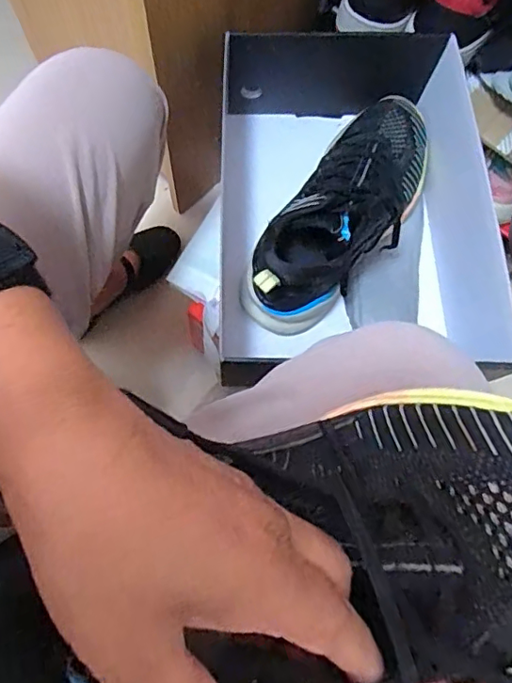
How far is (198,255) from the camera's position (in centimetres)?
56.6

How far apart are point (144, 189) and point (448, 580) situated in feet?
1.114

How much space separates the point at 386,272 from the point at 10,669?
18.02 inches

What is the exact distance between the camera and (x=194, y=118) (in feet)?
2.400

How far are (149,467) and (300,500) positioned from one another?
0.278 ft

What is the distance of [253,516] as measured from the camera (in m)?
0.194

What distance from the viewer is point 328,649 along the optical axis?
0.206m

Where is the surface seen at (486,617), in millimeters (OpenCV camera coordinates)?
(79, 89, 224)

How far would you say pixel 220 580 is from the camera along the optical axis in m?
0.178

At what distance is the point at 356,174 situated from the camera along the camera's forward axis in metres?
0.499

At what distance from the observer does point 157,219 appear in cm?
82.8

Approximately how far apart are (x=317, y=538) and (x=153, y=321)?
0.578 m

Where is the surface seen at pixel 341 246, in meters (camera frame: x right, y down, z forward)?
(0.072, -0.094, 0.465)

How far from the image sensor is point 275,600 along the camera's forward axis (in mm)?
186

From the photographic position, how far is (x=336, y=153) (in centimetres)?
52.3

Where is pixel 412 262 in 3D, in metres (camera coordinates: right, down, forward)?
(0.162, -0.097, 0.572)
